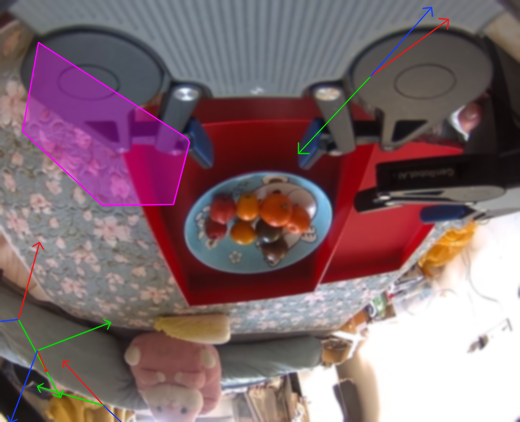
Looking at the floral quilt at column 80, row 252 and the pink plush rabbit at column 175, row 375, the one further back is the pink plush rabbit.
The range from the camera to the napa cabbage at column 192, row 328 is 0.55 metres.
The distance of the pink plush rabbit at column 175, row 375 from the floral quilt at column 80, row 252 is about 0.48 metres.
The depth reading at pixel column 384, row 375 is 1.52 metres.
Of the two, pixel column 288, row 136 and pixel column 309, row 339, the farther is pixel column 309, row 339.
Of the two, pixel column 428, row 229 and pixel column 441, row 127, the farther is pixel column 428, row 229.
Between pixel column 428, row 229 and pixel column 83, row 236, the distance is 0.63 metres.
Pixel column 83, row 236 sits 0.32 metres from the camera.
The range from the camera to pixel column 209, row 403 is 0.64 metres.
